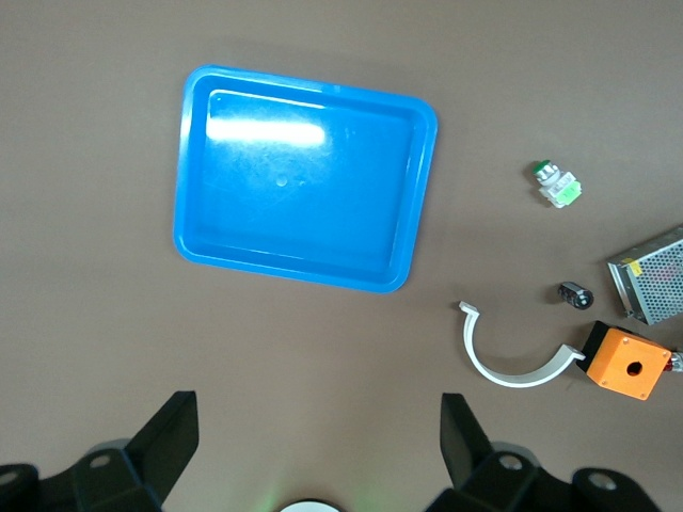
By my estimate, the surface at <109, 472> is 10 cm from the camera.
The table near <319, 427> appears at a camera distance of 66 cm.
The table near <319, 427> and the surface at <515, 282> sit about 38 cm from each other.
From the viewpoint of this photo, the surface at <11, 240> is 61 cm away.
The camera is separated from the surface at <413, 337> by 63 cm.
The surface at <515, 282> has a depth from the camera of 60 cm.
From the lens, the surface at <351, 243> is about 60 cm away.
The distance between the lens and the surface at <584, 496> is 9 cm.
